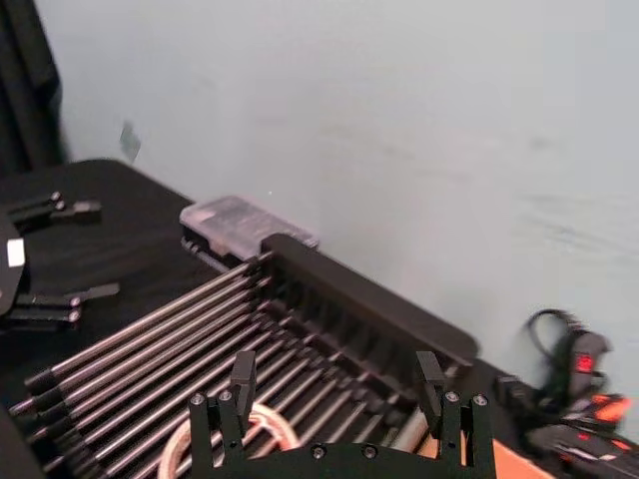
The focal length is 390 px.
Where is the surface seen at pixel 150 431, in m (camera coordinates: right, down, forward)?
(-0.131, 0.142, 0.296)

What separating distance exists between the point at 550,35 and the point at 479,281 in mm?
204

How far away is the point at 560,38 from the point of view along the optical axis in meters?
0.261

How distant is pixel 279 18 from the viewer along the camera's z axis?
1.326 feet

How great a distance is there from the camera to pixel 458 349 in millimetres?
284

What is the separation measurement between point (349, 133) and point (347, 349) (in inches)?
8.40

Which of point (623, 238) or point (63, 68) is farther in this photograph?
point (63, 68)

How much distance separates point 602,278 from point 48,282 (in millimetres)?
535

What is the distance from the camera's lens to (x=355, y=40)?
1.173 feet

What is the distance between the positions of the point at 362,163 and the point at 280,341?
0.195 m

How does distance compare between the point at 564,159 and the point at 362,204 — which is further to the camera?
the point at 362,204

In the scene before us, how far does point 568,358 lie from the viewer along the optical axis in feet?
1.018

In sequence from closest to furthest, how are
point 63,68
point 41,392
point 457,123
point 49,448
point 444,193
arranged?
point 41,392, point 49,448, point 457,123, point 444,193, point 63,68

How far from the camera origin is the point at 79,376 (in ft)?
0.876

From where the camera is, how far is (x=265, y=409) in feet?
0.975

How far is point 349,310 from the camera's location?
1.092 feet

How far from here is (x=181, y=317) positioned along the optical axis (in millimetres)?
322

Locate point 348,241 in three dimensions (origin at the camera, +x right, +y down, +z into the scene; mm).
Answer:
(31, -4, 454)

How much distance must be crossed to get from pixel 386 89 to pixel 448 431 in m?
0.298

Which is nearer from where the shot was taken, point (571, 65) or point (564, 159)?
point (571, 65)

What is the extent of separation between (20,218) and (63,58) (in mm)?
647

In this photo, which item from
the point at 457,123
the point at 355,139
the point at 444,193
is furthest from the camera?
the point at 355,139

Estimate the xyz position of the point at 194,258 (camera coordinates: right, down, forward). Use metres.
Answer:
(-0.159, 0.017, 0.490)
